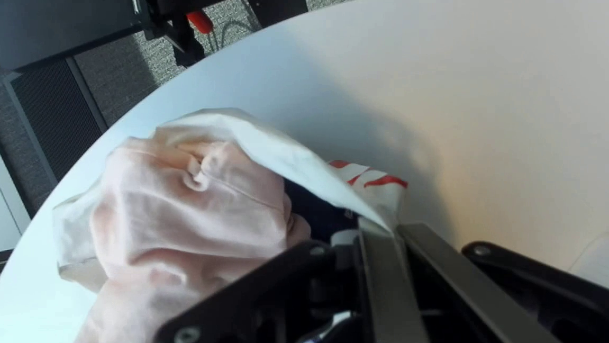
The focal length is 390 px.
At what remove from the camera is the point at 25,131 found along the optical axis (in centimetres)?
120.8

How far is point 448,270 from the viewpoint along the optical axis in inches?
4.11

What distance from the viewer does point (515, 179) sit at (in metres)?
0.347

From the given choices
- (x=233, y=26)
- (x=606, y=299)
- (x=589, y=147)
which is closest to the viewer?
(x=606, y=299)

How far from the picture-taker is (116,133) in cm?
38.3

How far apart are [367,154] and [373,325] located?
291mm

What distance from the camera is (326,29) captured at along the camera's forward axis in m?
0.358

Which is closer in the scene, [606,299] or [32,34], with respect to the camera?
[606,299]

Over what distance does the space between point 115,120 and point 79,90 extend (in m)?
0.150

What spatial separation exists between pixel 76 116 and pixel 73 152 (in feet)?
0.363

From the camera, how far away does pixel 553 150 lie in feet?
1.118

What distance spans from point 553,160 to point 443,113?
0.102m

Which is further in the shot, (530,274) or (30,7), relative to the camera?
(30,7)

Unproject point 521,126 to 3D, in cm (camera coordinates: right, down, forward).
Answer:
(19.1, -4.0, 34.3)

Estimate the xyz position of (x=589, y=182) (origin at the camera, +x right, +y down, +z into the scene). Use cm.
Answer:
(24.6, 0.9, 33.6)

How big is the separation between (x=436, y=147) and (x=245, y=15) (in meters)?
0.936

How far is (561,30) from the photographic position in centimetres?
33.3

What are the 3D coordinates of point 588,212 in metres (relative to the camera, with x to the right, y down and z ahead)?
(0.245, 0.035, 0.337)

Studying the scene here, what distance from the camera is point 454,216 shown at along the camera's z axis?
35.6 centimetres

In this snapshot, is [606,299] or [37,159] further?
[37,159]

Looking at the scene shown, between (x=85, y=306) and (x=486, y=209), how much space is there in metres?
0.395

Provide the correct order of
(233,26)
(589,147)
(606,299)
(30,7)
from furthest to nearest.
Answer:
(233,26) → (30,7) → (589,147) → (606,299)

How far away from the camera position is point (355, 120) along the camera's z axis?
0.362 m
